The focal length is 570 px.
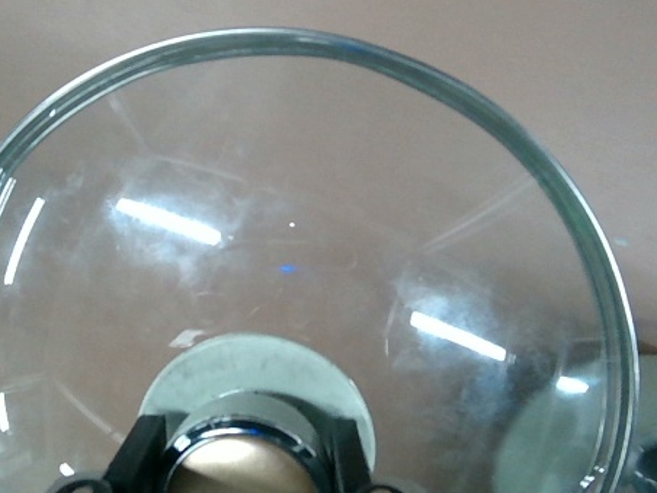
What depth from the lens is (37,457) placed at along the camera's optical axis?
0.670 feet

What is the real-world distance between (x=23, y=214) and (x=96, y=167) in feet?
0.12

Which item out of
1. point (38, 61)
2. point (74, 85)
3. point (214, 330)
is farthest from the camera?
point (38, 61)

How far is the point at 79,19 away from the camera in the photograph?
0.48 meters

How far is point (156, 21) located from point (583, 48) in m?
0.37

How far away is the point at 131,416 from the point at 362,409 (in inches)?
4.31

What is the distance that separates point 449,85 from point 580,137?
38.2cm

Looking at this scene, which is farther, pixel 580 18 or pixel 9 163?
pixel 580 18

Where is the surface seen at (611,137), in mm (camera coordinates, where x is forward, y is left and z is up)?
(508, -244, 95)

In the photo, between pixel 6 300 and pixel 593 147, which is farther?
pixel 593 147

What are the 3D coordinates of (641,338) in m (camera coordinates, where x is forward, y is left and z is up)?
(0.541, -0.288, -0.085)

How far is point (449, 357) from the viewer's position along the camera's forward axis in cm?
26.3

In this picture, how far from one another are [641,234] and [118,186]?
0.47 m

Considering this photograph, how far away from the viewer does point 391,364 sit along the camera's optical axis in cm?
26.7

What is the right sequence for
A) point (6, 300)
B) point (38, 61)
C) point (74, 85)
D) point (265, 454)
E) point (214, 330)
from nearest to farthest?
point (265, 454) < point (74, 85) < point (6, 300) < point (214, 330) < point (38, 61)

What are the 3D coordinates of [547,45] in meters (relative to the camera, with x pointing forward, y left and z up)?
(0.494, -0.184, 0.170)

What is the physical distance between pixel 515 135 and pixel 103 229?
0.510ft

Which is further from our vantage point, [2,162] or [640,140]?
[640,140]

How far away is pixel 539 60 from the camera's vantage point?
496 millimetres

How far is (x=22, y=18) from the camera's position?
1.576 feet

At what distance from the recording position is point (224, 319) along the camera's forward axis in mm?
251

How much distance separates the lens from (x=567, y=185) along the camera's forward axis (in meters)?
0.18

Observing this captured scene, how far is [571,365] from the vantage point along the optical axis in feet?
0.69
